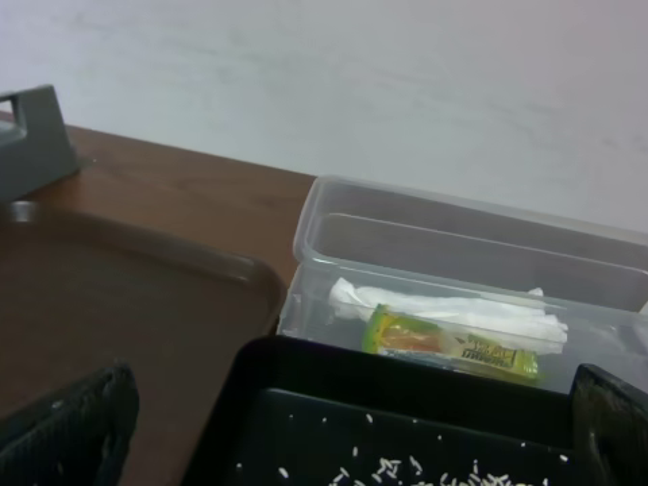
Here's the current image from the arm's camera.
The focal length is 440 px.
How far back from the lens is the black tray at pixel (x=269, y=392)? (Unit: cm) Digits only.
29.5
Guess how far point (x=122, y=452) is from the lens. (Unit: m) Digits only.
0.094
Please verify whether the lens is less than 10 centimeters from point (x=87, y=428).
Yes
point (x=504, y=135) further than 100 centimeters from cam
No
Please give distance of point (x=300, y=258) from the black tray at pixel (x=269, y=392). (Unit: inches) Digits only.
3.9
